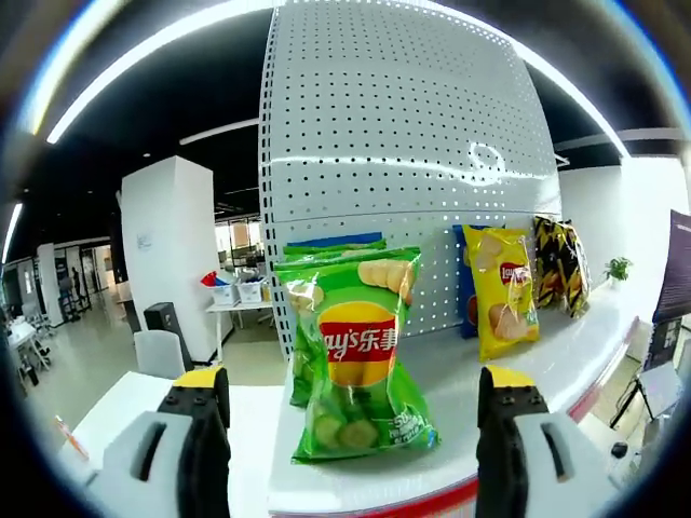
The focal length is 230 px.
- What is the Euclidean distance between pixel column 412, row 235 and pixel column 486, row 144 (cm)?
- 26.0 centimetres
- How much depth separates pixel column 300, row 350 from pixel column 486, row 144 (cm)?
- 13.7 centimetres
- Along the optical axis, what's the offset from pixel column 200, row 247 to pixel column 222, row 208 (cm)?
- 208.9 centimetres
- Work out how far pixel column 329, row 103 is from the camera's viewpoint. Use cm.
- 30.7 centimetres
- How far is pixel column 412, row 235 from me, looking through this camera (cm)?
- 35.6 centimetres
